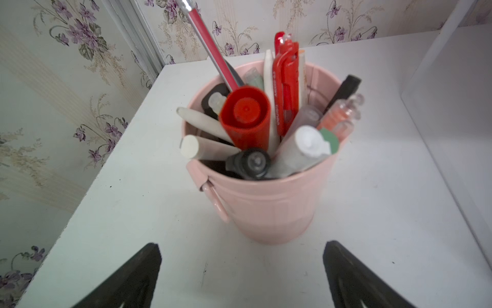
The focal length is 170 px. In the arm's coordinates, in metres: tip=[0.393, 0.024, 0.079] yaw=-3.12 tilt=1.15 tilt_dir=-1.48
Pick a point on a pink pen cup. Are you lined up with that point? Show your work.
Pink pen cup: at (270, 209)
Going straight down, the gripper lands at: (256, 267)
Gap right in the image ≈ 0.017 m
Gap up in the image ≈ 0.015 m
Image right, in the arm's axes = (cos(yaw), sin(yaw)) = (cos(-3.12), sin(-3.12)) = (-1.000, -0.022)
Image up, in the arm's axes = (-sin(yaw), cos(yaw)) = (0.022, -1.000)
Move = gap right · image right + gap up · image up = 0.017 · (-1.000, -0.022) + 0.015 · (0.022, -1.000) = (-0.017, -0.015) m
Goal = tip + move = (0.393, 0.024) + (-0.017, -0.015) = (0.376, 0.009) m
Distance to move = √((-0.017)² + (-0.015)²) = 0.023 m
Lined up (within 0.02 m)? 0.023 ≥ 0.02, so no
